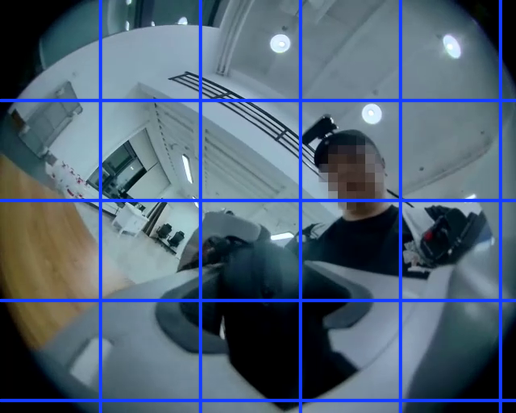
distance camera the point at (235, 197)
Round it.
Seen from the camera, the point at (235, 197) lies at a depth of 297 cm.

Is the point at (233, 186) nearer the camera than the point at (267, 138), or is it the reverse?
For the point at (233, 186) versus the point at (267, 138), closer to the camera is the point at (267, 138).

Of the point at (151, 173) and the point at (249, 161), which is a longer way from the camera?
Out of the point at (151, 173) and the point at (249, 161), the one further from the camera is the point at (151, 173).

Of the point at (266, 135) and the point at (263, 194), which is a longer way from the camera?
In this photo, of the point at (266, 135) and the point at (263, 194), the more distant one is the point at (263, 194).

